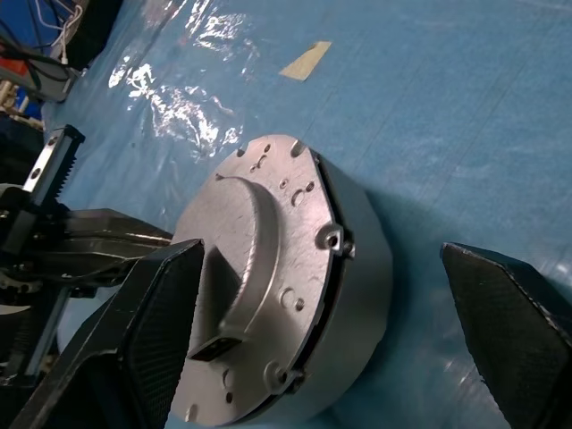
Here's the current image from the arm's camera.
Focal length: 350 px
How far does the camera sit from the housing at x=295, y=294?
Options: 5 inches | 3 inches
3 inches
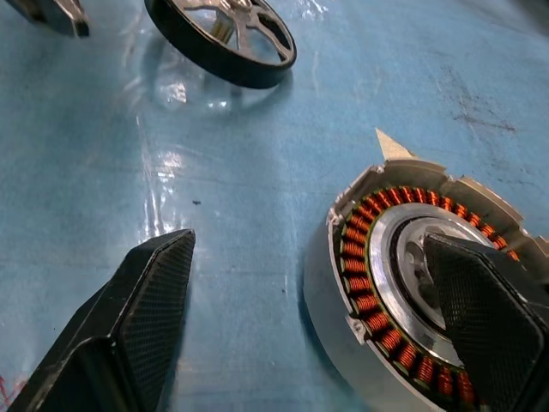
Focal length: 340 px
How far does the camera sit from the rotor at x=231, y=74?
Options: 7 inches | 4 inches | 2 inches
7 inches
